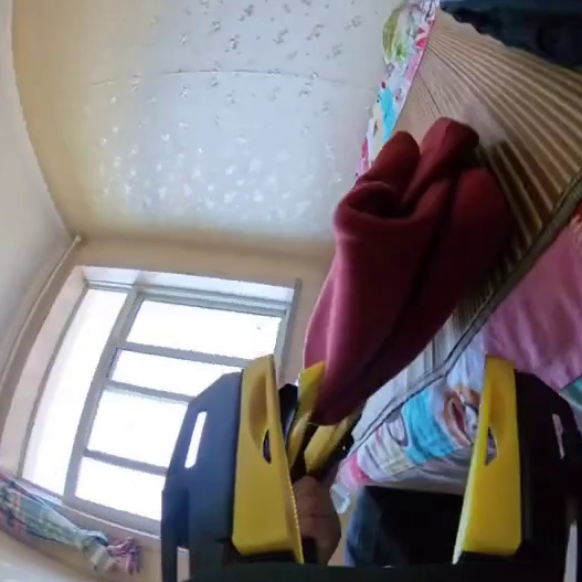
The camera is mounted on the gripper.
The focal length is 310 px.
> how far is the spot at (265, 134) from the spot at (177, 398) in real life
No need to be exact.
195 cm.
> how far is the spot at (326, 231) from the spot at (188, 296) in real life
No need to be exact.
136 cm.
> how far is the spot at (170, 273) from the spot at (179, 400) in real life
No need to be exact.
111 cm.
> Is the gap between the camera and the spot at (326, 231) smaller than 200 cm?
No.
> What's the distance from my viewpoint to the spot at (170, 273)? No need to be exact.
276 cm.
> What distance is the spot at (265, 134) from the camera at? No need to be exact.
196 cm.
